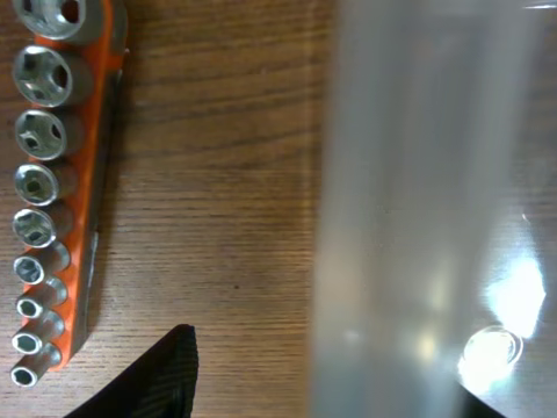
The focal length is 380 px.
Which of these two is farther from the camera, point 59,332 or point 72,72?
point 59,332

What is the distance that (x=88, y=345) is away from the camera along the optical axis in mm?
136

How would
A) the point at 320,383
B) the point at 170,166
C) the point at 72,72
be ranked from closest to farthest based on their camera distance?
the point at 72,72
the point at 170,166
the point at 320,383

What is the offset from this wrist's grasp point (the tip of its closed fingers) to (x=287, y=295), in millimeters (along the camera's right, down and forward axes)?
(2, -5, 31)

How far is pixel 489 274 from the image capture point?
120 millimetres

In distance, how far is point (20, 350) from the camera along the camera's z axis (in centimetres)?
11.6

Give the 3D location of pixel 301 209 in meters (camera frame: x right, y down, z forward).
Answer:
(0.007, 0.000, 0.117)

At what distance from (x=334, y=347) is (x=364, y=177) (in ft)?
0.20

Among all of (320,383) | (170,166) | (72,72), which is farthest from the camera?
(320,383)

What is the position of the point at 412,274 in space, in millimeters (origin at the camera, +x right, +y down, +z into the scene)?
(44, 21, 121)

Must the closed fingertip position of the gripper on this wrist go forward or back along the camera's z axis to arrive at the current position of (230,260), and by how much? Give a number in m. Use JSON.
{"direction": "forward", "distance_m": 0.028}

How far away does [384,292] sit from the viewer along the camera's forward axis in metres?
0.12

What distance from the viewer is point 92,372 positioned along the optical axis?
5.49 inches

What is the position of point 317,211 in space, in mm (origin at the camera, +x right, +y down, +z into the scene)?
(12, 1, 117)

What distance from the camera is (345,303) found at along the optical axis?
125 mm

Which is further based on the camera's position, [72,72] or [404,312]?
[404,312]

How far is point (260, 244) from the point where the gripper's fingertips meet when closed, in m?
0.04

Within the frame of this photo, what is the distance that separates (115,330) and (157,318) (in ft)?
0.05

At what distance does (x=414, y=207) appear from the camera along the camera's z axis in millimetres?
115

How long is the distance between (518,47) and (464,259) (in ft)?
0.21

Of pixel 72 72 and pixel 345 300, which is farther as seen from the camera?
pixel 345 300

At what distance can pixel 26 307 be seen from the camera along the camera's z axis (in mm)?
113

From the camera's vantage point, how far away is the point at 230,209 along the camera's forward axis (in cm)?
11.8

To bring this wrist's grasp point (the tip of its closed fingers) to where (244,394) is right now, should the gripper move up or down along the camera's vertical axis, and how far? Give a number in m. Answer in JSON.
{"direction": "down", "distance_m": 0.035}

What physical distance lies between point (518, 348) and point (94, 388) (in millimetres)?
154

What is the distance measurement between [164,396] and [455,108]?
103 millimetres

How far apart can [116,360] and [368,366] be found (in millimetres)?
91
